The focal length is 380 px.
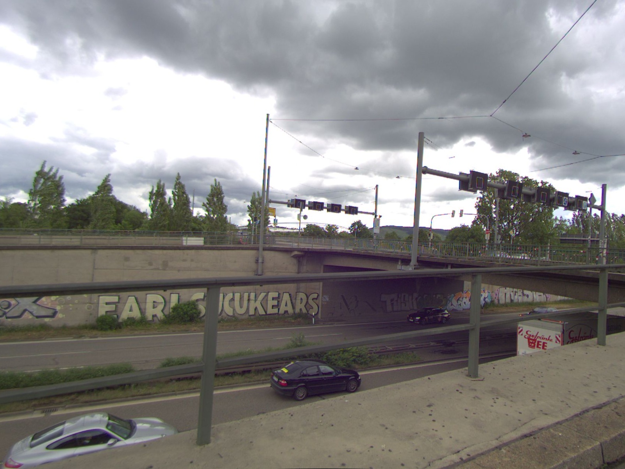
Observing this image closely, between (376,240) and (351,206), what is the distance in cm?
2834

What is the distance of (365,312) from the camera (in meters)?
40.7

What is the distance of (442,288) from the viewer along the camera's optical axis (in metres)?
47.2

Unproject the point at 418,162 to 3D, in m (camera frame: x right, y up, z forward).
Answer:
(6.93, 4.54, 24.89)

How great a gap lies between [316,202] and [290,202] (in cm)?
403

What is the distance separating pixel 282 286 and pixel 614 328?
2546 cm

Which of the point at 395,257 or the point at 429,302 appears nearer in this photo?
the point at 395,257

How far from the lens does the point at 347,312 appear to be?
131 ft

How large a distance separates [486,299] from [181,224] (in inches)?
1656

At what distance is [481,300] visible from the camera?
5199 centimetres

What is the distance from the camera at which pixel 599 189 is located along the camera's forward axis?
122 ft

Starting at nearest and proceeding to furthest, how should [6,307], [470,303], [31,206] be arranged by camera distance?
[6,307]
[31,206]
[470,303]

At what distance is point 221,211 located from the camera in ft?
147

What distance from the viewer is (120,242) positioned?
30234mm

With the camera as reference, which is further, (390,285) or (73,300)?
(390,285)

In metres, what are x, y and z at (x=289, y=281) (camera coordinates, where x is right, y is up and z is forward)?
(-2.20, -4.34, 37.02)

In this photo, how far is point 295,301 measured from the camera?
123ft

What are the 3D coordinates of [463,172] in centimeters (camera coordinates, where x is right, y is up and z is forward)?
(1106, 439, 2779)

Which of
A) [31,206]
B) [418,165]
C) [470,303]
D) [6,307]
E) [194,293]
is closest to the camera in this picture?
[418,165]

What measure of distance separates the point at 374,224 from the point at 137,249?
134ft

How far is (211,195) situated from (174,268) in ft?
50.4

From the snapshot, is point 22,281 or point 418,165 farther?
point 22,281

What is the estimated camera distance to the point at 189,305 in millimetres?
31975
